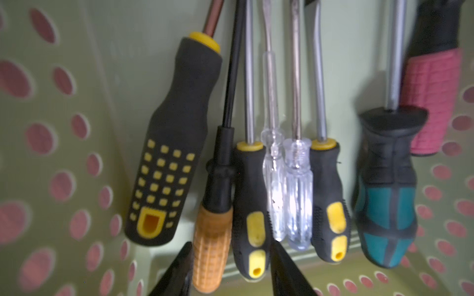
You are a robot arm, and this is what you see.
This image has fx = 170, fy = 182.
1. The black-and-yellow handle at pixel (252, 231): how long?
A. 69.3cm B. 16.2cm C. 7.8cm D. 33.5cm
C
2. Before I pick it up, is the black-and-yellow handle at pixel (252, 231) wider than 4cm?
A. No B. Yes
A
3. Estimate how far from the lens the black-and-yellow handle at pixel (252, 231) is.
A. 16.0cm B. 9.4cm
B
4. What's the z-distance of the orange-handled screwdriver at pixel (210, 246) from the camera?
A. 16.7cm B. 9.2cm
B
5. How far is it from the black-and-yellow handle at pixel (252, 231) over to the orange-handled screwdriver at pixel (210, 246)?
2.5cm
